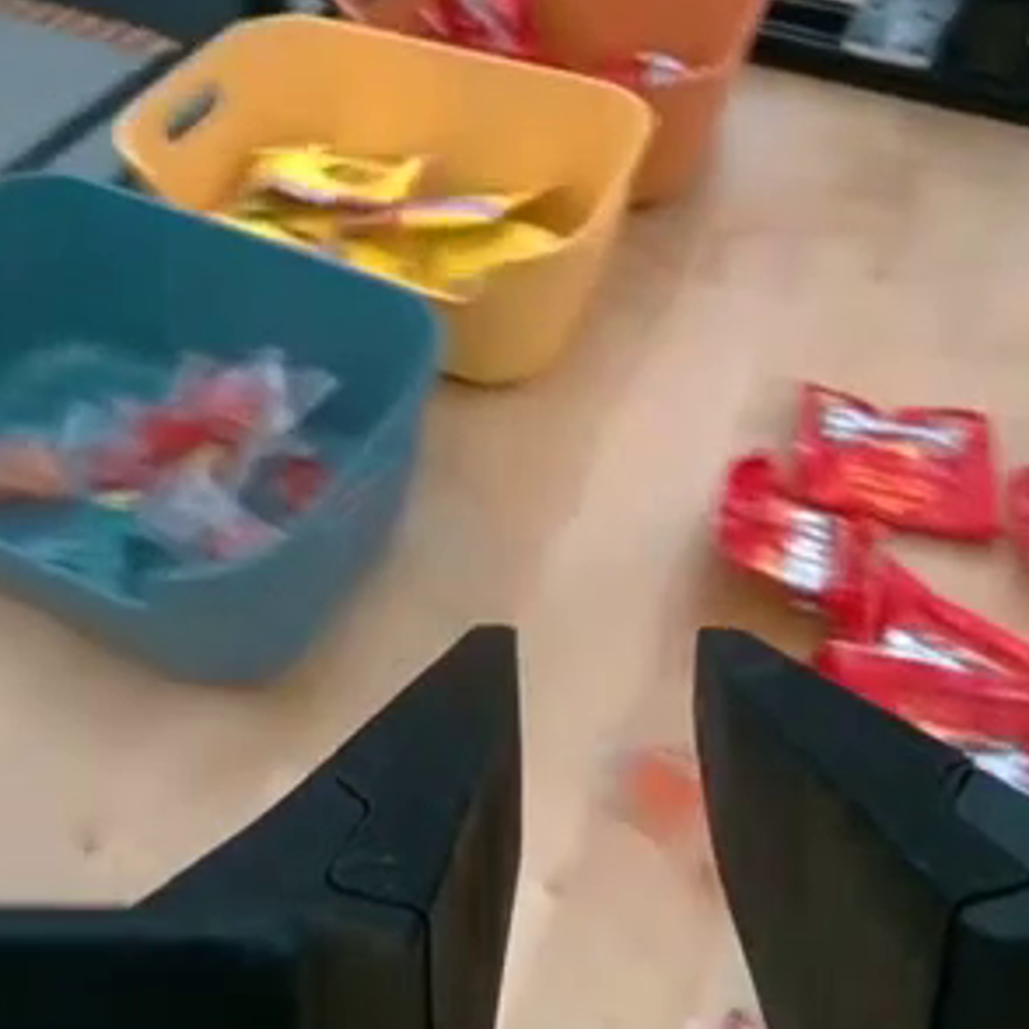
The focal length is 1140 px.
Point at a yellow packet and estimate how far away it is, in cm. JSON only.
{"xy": [313, 176], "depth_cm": 52.0}
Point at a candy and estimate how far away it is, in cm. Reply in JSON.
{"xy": [890, 463], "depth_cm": 44.5}
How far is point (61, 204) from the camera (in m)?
0.434
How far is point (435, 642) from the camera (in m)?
0.391
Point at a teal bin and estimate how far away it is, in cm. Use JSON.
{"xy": [26, 313], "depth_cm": 45.3}
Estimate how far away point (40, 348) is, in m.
0.463
